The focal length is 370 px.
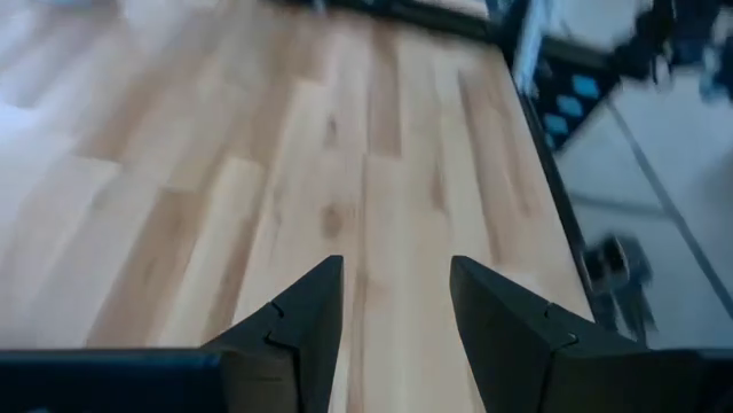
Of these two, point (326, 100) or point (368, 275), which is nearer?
point (368, 275)

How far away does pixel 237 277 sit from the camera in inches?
11.38

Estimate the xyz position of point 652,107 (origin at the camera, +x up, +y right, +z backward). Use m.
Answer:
(0.710, 1.961, -2.543)

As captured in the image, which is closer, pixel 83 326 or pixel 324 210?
pixel 83 326

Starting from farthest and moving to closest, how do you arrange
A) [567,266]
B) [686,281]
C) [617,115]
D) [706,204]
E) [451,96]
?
[617,115] → [706,204] → [686,281] → [451,96] → [567,266]

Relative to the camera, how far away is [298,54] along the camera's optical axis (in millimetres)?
485

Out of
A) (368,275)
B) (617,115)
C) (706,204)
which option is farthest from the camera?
(617,115)

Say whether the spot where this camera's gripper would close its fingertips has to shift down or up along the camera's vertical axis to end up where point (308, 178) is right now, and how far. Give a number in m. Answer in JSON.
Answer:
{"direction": "up", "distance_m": 0.050}

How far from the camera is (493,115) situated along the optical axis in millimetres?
505

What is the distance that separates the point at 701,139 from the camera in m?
2.432

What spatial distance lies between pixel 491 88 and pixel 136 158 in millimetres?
465

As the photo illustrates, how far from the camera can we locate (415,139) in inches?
17.16

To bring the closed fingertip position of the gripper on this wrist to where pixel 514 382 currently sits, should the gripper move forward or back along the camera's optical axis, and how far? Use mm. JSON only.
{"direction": "back", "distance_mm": 39}

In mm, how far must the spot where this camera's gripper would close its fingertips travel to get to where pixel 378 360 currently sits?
190

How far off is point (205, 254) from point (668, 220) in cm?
226.1

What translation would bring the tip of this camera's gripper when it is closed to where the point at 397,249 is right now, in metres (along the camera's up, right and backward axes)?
(-0.017, 0.016, -0.229)

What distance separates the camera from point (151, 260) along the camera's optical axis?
0.281 metres

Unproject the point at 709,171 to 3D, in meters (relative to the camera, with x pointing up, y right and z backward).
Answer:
(0.232, 2.056, -2.218)

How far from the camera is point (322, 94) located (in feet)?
1.466

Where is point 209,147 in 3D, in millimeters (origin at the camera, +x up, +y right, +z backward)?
(61, -156, -359)

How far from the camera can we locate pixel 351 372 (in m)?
0.266

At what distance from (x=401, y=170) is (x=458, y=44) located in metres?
0.327

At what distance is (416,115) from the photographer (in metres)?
0.464

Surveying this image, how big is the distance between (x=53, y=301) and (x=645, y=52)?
847 millimetres

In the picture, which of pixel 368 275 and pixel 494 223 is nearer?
pixel 368 275

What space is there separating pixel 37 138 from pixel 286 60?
0.889 ft

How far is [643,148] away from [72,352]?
2764 mm
